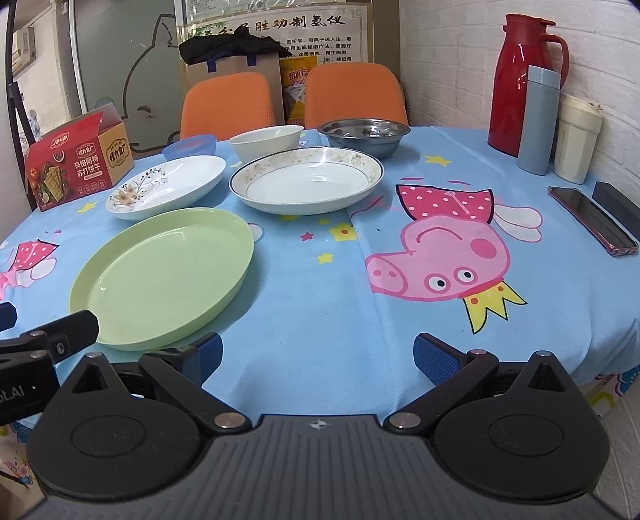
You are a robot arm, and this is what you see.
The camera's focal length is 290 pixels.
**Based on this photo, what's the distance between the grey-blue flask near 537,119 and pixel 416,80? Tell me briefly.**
Straight-line distance, the grey-blue flask near 537,119 to pixel 416,80: 948 millimeters.

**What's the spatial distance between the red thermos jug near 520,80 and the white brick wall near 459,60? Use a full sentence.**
distance from the red thermos jug near 520,80 to the white brick wall near 459,60 is roughly 458 millimeters

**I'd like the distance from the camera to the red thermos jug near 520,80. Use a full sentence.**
Looking through the camera, the red thermos jug near 520,80 is about 385 millimeters away.

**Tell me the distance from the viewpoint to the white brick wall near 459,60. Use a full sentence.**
In this image, the depth of the white brick wall near 459,60 is roughly 718 millimeters.

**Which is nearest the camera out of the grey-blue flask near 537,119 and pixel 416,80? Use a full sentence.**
Comparing the grey-blue flask near 537,119 and pixel 416,80, the smaller distance from the camera belongs to the grey-blue flask near 537,119.

